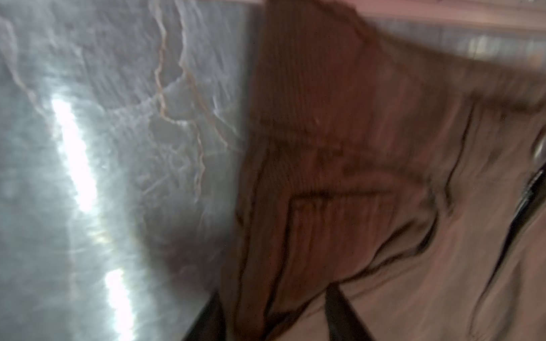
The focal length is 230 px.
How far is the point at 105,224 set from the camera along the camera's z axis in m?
0.073

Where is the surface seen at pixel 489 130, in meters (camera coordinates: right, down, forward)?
(0.122, -0.021, 0.124)

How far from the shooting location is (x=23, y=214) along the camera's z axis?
2.62 inches

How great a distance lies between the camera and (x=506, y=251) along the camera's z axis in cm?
17.4

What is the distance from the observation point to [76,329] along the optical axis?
0.080m

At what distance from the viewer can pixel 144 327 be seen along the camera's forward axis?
0.287 ft

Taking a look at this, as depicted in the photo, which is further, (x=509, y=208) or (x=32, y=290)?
(x=509, y=208)

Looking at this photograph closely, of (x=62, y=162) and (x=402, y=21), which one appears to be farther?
(x=402, y=21)

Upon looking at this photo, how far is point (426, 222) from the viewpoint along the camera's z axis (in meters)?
0.125

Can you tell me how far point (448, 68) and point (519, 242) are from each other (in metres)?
0.165

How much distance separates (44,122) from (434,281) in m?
0.202

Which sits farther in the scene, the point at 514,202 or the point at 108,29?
the point at 514,202

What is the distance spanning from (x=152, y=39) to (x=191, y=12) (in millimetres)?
13

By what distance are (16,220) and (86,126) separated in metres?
0.032

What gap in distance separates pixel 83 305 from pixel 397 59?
0.151 metres

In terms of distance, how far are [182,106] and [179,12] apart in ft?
0.081

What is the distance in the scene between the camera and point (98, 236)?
0.073m

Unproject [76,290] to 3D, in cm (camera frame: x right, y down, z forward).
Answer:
(-6.5, 3.7, 7.7)

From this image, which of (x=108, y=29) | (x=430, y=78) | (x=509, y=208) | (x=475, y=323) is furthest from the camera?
(x=475, y=323)

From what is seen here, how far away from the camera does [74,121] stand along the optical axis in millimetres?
64

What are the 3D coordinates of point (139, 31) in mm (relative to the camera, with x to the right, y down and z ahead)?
(-37, -37, 64)

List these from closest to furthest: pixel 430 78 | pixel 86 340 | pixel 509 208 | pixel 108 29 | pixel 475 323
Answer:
pixel 108 29 → pixel 86 340 → pixel 430 78 → pixel 509 208 → pixel 475 323

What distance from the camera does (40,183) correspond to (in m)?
0.066
